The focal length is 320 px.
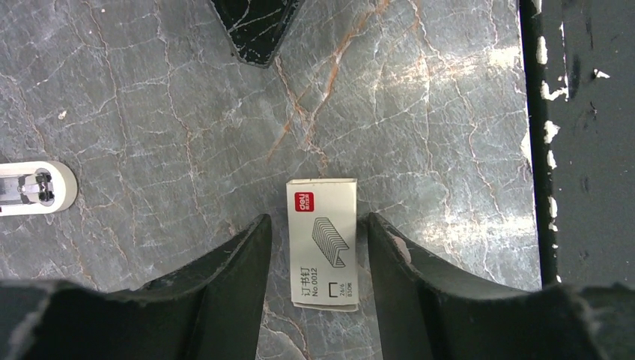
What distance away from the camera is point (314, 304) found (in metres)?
0.146

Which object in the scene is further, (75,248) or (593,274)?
(75,248)

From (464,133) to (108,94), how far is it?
6.83 inches

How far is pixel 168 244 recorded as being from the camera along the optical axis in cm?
16.7

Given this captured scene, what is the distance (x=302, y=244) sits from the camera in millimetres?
140

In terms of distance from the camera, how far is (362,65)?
5.69 inches

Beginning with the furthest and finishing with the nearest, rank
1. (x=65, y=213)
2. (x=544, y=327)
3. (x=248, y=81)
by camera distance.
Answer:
(x=65, y=213) > (x=248, y=81) > (x=544, y=327)

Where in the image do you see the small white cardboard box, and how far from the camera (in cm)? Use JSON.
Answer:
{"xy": [323, 247], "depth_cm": 13.9}

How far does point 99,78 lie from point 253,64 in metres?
0.100

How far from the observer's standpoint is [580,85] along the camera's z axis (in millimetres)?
133

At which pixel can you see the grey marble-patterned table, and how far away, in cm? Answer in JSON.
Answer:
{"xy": [150, 112], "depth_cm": 16.1}

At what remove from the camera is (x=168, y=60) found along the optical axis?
0.156 metres

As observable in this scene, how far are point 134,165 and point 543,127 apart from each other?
0.635 ft

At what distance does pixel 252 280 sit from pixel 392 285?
43mm

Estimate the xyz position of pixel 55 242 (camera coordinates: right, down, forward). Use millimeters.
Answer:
(-147, 34, 177)

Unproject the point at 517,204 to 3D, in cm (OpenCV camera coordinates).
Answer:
(8.6, 1.0, 14.2)

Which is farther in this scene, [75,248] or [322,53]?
[75,248]

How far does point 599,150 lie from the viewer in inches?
5.33

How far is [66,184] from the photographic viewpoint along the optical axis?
0.163 metres
